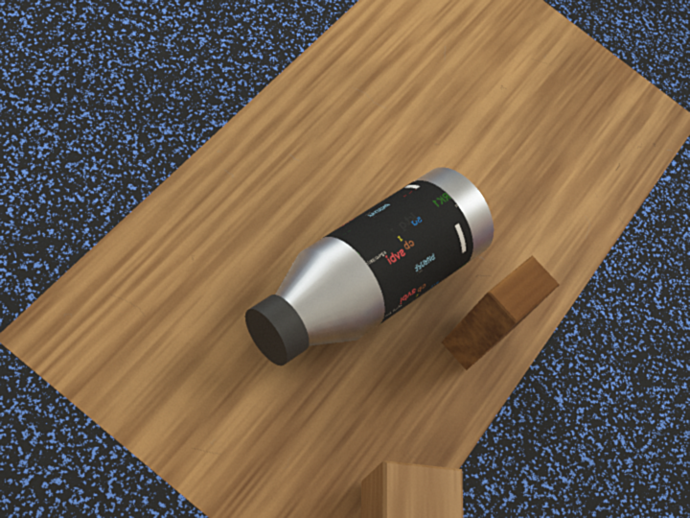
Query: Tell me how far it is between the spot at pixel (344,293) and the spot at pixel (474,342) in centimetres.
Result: 7 cm.
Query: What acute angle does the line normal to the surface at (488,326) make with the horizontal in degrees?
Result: 0°.
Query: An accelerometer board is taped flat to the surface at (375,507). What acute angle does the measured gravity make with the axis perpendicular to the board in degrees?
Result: 90°.
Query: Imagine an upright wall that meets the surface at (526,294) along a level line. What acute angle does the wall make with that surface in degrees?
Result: 90°.
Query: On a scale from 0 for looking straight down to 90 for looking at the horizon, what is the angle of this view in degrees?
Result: 31°.
